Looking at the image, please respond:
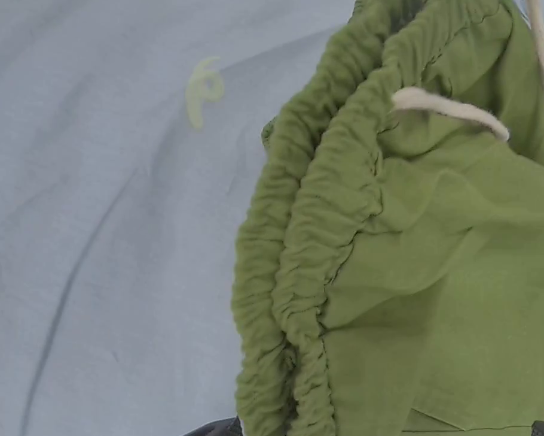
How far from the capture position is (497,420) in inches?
5.76

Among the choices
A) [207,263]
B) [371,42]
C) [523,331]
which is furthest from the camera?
[523,331]

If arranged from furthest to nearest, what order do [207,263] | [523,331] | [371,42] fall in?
[523,331]
[207,263]
[371,42]

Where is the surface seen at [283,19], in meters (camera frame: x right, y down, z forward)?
(0.000, -0.150, 0.225)

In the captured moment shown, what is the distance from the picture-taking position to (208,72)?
192 millimetres

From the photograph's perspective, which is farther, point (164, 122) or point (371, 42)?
point (164, 122)

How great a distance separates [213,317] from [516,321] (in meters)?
0.222

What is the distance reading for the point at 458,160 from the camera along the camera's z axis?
0.365 feet

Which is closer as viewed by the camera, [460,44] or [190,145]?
[460,44]

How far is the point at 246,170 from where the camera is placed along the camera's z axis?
0.177 metres

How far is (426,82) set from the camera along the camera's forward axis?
108mm

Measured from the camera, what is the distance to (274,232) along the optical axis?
0.273 feet

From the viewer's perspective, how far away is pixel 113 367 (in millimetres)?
129

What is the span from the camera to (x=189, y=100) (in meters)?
0.183

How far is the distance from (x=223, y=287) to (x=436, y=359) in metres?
0.132

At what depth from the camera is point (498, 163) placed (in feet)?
0.374

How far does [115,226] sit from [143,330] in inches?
1.98

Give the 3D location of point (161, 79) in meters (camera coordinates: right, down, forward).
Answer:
(-0.067, -0.080, 0.183)

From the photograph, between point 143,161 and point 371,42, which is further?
point 143,161

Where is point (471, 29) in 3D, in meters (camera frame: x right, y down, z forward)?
(0.073, -0.082, 0.101)

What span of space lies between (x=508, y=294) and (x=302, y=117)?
8.63 inches

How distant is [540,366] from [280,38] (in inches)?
13.14

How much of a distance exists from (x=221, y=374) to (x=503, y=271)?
0.690 feet
